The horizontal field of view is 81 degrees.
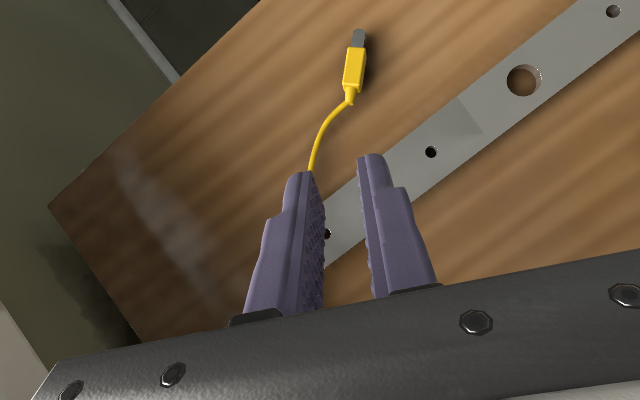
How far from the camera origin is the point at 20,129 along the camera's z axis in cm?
40.0

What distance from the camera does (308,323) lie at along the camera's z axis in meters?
0.065

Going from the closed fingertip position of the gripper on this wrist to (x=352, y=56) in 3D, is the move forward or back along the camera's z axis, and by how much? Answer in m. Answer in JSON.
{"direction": "forward", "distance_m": 0.092}

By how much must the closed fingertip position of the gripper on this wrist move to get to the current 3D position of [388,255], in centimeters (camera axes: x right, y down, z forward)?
(0.9, 2.0, -6.0)

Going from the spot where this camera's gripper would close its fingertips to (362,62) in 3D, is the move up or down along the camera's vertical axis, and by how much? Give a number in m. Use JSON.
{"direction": "up", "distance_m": 0.082}

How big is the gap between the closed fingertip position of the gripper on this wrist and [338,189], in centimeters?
10.9

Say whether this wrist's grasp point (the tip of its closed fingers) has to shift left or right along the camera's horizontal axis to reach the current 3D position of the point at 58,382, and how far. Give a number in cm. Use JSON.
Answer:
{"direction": "left", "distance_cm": 5.7}

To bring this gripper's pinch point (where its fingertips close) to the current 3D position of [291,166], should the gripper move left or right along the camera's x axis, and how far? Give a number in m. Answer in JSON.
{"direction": "left", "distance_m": 0.028}

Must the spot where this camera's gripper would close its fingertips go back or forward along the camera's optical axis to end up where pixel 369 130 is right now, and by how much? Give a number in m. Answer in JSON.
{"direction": "forward", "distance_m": 0.105}

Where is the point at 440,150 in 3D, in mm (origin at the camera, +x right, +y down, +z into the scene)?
(77, -32, 241)

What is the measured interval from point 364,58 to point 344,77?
0.018 meters

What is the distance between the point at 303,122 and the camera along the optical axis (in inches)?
10.44

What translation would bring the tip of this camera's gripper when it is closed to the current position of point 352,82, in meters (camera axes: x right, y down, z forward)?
(0.013, -0.069, 0.090)

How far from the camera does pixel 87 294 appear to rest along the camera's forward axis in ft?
1.067

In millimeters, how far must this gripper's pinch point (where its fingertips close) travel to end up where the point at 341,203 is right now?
101

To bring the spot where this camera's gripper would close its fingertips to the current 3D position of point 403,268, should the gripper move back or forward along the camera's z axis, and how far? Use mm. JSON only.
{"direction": "back", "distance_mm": 65}

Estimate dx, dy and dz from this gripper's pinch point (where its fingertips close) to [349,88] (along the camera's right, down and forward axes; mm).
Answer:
(11, -66, 93)

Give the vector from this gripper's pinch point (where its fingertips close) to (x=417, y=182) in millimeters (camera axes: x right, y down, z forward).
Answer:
(55, -5, 92)

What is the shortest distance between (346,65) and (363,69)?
0.012m

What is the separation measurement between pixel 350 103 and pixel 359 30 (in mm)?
48
